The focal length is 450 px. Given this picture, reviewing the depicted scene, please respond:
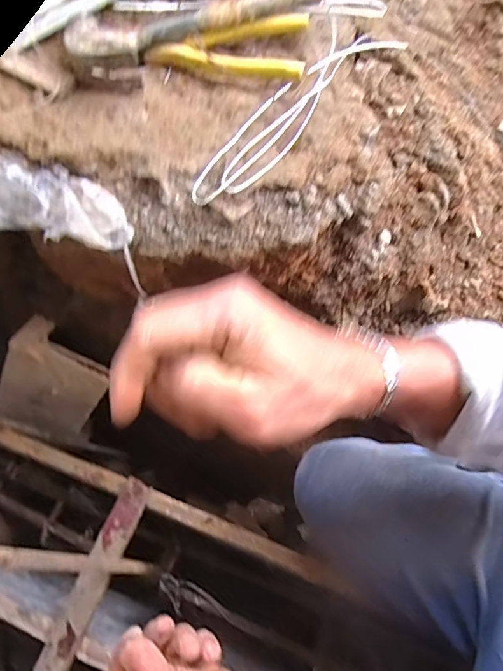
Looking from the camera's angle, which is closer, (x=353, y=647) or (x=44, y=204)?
(x=44, y=204)

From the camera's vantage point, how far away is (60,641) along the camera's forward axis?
478 mm

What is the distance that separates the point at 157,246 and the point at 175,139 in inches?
3.84

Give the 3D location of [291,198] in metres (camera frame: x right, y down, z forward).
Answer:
(0.031, -0.107, 0.347)

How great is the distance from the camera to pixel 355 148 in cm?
37.3

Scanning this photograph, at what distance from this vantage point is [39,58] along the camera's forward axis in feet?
1.371

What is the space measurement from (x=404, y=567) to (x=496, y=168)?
0.424m

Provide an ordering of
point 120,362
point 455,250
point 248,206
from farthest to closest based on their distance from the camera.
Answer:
point 455,250, point 248,206, point 120,362

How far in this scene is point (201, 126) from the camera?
1.269ft

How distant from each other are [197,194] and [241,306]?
16.3 centimetres

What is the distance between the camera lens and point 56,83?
401 mm

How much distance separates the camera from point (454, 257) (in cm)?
45.1

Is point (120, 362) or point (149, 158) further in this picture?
point (149, 158)

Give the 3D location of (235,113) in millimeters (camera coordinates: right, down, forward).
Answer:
(-14, -195, 392)

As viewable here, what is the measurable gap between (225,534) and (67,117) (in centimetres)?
46.0

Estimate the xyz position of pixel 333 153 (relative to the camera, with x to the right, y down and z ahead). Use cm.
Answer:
(6.6, -14.6, 35.8)

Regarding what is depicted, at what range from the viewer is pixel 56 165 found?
366 millimetres

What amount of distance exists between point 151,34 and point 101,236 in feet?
0.727

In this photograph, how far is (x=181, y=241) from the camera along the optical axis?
1.161ft

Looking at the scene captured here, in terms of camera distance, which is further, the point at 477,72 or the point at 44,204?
the point at 477,72

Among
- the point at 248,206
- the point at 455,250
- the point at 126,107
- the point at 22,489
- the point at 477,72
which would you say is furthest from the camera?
the point at 22,489

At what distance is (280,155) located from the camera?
36.6 cm

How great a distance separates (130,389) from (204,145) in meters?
0.238
